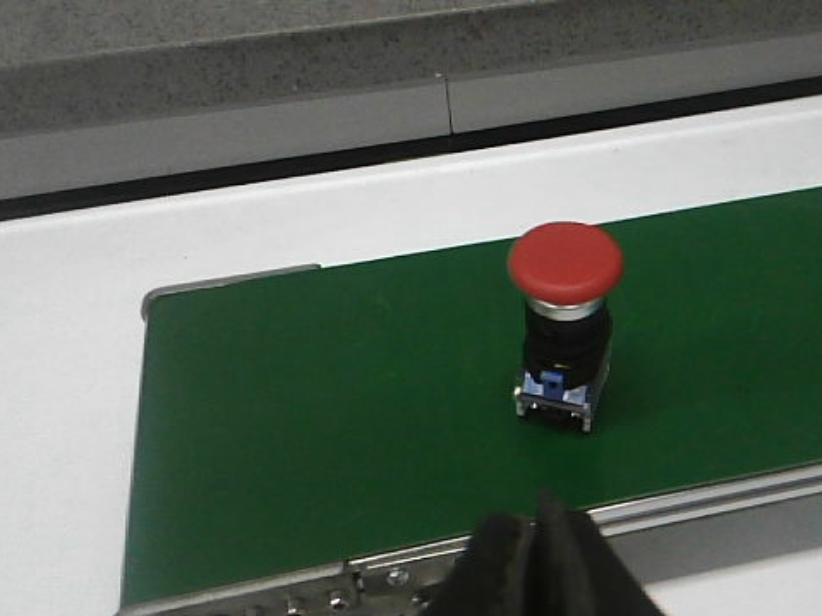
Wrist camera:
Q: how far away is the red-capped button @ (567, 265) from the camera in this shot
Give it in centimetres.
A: 26.6
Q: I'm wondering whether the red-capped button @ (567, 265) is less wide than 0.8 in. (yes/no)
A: No.
